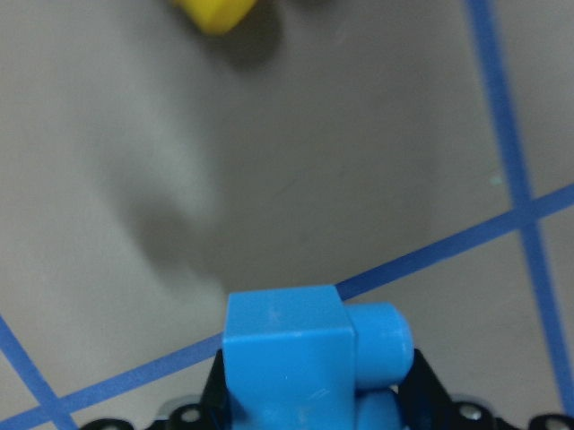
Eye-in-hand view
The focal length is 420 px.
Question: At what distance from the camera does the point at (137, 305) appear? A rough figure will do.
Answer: Roughly 19 cm from the viewpoint.

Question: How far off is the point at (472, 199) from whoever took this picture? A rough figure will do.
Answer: It's 19 cm away.

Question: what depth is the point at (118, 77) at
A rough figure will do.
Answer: Roughly 16 cm.

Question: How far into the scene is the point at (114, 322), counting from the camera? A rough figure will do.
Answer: Maybe 19 cm.

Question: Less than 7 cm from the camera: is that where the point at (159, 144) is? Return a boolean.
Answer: false

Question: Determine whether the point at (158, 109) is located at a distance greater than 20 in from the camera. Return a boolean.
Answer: false

